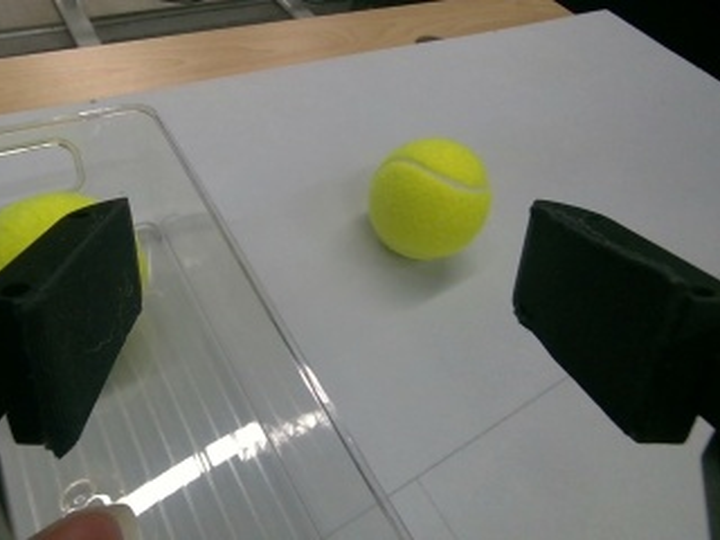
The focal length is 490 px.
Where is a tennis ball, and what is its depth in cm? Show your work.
Pixel: (430, 196)
Edge pixels: (430, 138), (430, 259)
Span in the image = 259 − 138 = 121 px
True span ≈ 6.4 cm
Distance from the camera = focal length × true span ÷ span in the image = 490 × 6.4 ÷ 121 = 25.9 cm
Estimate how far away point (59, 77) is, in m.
0.374
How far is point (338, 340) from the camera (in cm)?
24.5
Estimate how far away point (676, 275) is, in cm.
6.9
